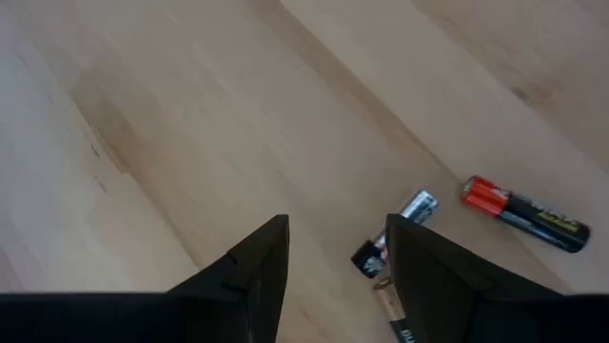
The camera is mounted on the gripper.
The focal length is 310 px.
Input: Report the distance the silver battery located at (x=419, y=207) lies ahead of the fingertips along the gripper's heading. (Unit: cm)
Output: 3.1 cm
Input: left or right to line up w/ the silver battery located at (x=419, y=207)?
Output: Right
